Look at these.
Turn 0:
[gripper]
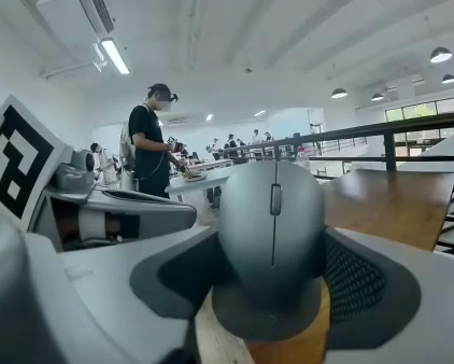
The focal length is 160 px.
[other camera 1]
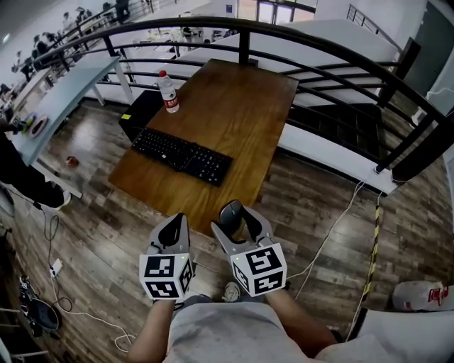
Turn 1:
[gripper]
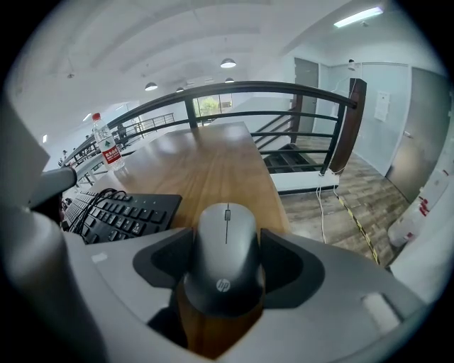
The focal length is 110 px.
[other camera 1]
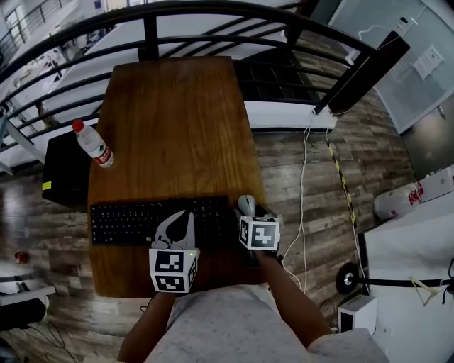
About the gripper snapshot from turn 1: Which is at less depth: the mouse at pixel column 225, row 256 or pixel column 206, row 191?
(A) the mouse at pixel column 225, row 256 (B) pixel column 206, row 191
A
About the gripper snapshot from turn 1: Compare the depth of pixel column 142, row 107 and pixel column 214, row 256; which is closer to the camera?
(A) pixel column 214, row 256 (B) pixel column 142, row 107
A
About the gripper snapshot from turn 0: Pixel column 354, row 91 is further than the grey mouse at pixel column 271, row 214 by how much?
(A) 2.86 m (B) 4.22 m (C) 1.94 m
B
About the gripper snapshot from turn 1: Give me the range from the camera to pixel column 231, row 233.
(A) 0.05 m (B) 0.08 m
B
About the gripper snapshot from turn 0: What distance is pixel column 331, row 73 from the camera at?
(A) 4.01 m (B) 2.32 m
A
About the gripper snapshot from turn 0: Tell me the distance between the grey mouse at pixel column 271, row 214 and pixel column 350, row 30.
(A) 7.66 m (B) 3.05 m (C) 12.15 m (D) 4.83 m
D
